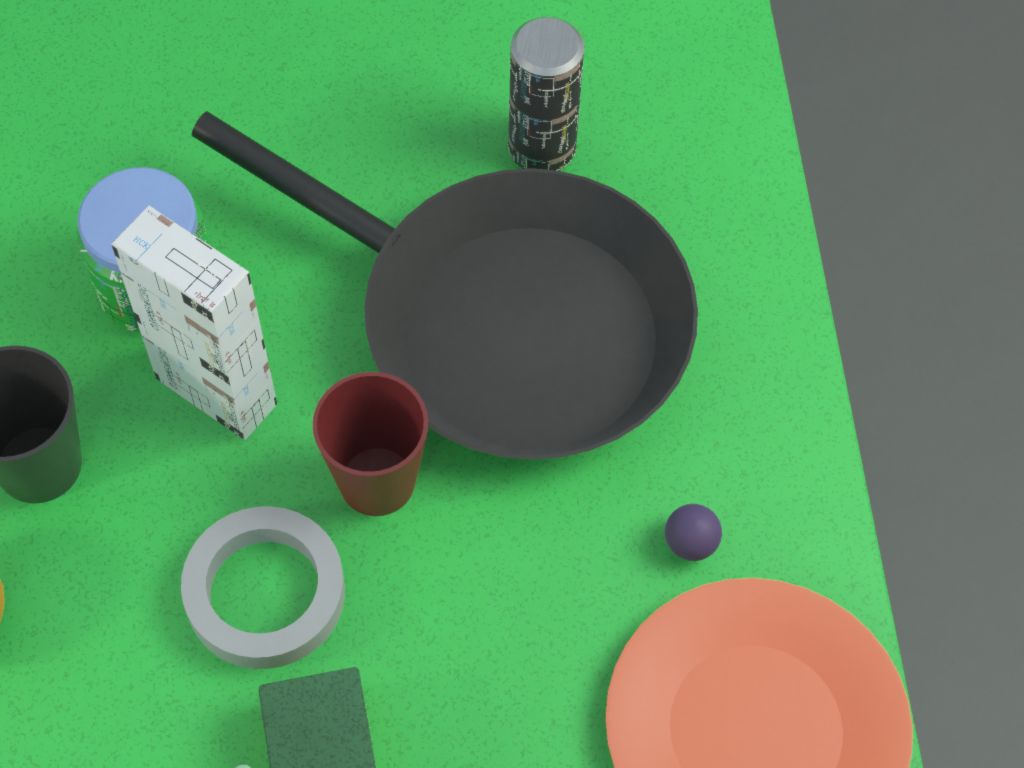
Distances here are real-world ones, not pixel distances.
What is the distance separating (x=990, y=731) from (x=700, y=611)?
84.4 centimetres

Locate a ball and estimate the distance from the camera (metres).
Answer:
[693,532], 1.276 metres

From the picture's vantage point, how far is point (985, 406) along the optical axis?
217.4 cm

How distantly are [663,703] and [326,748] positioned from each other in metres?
0.227

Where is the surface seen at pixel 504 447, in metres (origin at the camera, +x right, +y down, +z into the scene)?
(-0.005, 0.045, 1.334)

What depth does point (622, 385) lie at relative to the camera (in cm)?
136.5

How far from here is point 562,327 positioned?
1.386 m

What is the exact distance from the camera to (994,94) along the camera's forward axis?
237.7 centimetres

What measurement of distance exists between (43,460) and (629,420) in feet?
1.324

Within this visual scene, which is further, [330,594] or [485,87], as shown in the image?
[485,87]

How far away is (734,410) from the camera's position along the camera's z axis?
136.1cm

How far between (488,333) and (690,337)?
0.152 m

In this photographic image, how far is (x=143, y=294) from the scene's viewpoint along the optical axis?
1235 millimetres

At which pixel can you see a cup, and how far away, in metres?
(32, 422), 1.335 metres

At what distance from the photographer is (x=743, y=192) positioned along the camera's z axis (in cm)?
144.8

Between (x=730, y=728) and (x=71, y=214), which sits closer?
(x=730, y=728)

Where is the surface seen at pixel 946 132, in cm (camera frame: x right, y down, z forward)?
(54.5, -31.6, 234.9)

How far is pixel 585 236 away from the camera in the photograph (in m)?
1.419

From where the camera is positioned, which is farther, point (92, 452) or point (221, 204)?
point (221, 204)
